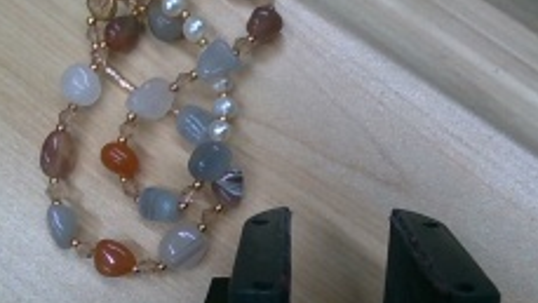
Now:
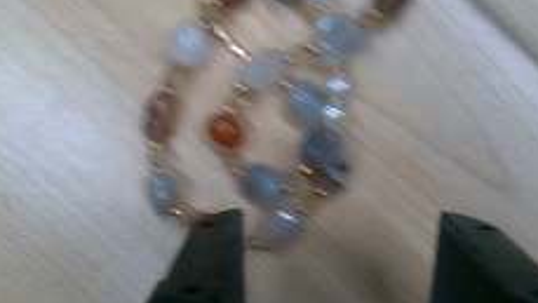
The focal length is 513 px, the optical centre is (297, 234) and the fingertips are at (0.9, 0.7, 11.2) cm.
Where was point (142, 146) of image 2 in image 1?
[42, 185]
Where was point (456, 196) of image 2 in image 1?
[354, 198]
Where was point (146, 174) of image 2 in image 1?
[46, 210]
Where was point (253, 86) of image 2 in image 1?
[140, 113]
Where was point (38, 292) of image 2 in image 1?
out of view
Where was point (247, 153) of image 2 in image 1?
[144, 180]
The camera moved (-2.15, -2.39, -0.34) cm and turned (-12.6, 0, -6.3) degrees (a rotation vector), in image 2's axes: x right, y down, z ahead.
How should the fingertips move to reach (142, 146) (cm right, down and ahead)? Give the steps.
Match in image 1: (42, 185)
Lens distortion: small
With the camera's turn undone = (42, 185) rotated by (12.6, 0, 6.3) degrees = (42, 37)
Parallax in y = 37 − 146 = -109 px
Pixels from centre = 37 − 234 = -197 px
Depth = (focal length × move down − pixels from centre × move ahead) ÷ parallax = (513 × (-2.39) − (-197) × (-0.34)) ÷ (-109) = (-1226.07 − 66.98) ÷ (-109) = -1293.05 ÷ (-109) = 11.9 cm
Right of the camera = (x − centre x) × depth ÷ focal length = (142 − 297) × 11.9 ÷ 513 = -3.6 cm
Down from the camera = (y − centre y) × depth ÷ focal length = (146 − 234) × 11.9 ÷ 513 = -2.0 cm
Offset = (right, down, depth) − fingertips = (-3.6, -2.0, 11.9) − (0.9, 0.7, 11.2) = (-4.5, -2.7, 0.7) cm
Between the fingers? no
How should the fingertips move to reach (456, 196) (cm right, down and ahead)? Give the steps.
Match in image 1: (354, 198)
Lens distortion: small
With the camera's turn undone = (354, 198) rotated by (12.6, 0, 6.3) degrees = (366, 88)
Parallax in y = 88 − 196 = -108 px
Pixels from centre = 88 − 234 = -146 px
Depth = (focal length × move down − pixels from centre × move ahead) ÷ parallax = (513 × (-2.39) − (-146) × (-0.34)) ÷ (-108) = (-1226.07 − 49.64) ÷ (-108) = -1275.71 ÷ (-108) = 11.8 cm
Right of the camera = (x − centre x) × depth ÷ focal length = (456 − 297) × 11.8 ÷ 513 = 3.7 cm
Down from the camera = (y − centre y) × depth ÷ focal length = (196 − 234) × 11.8 ÷ 513 = -0.9 cm
Offset = (right, down, depth) − fingertips = (3.7, -0.9, 11.8) − (0.9, 0.7, 11.2) = (2.8, -1.6, 0.6) cm
Between the fingers? maybe
